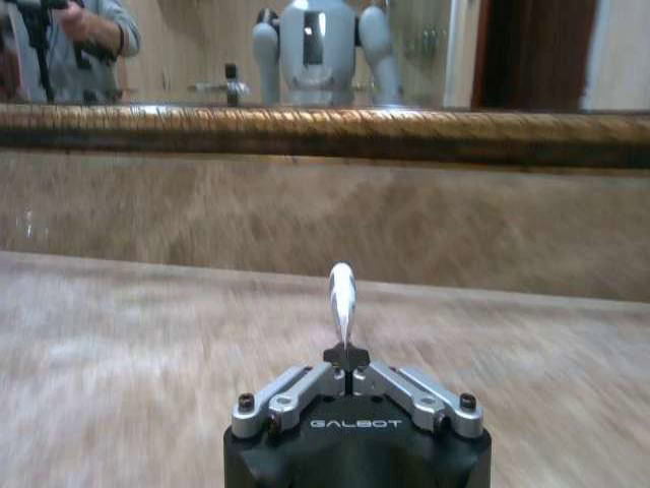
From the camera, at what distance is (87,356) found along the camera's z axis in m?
0.316

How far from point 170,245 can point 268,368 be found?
0.919 feet

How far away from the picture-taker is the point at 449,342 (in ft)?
1.134

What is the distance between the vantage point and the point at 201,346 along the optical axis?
33.5cm

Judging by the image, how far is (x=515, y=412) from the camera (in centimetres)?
26.3

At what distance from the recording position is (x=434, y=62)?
235.4 centimetres

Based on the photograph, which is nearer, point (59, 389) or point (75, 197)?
point (59, 389)

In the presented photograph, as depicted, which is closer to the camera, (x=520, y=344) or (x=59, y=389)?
(x=59, y=389)

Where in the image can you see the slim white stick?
(341, 298)

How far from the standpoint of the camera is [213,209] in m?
0.478

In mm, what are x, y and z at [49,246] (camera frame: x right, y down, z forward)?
(-447, -6, 527)

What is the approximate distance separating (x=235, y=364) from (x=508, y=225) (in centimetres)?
35.7

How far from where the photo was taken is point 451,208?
0.432 meters

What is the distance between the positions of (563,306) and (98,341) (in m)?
0.540

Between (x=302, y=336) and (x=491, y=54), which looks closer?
(x=302, y=336)

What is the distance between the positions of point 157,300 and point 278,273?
0.160 meters

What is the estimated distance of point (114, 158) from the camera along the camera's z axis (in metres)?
0.483

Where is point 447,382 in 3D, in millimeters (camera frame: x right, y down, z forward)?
(107, 87, 291)
